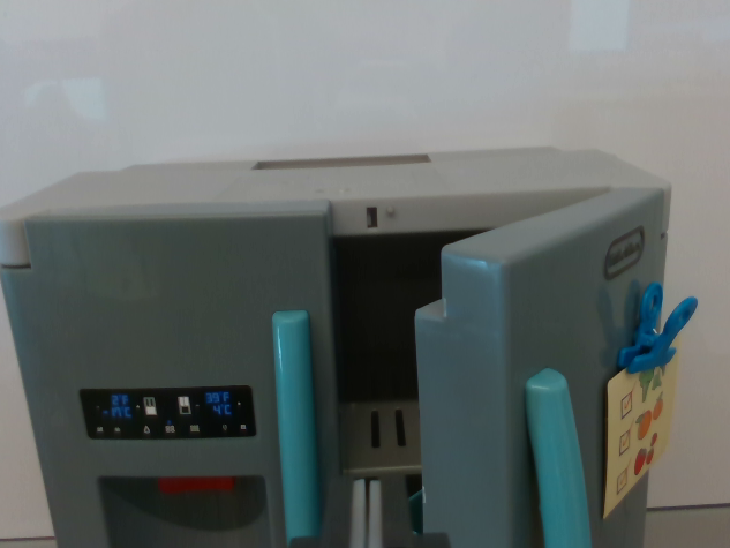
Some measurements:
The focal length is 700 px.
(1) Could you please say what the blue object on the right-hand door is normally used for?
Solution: Clipping papers or holding things together
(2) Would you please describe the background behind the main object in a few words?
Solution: A plain, glossy whitish wall
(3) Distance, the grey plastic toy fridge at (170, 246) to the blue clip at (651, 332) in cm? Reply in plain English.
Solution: My estimate is 23.1 cm.
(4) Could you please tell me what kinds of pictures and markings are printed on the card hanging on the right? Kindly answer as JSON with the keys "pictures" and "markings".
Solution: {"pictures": "fruits or vegetables", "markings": "checkboxes"}
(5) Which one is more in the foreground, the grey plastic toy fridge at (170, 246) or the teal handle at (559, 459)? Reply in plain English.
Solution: The nearer one is the teal handle.
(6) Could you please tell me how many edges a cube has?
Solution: Twelve edges
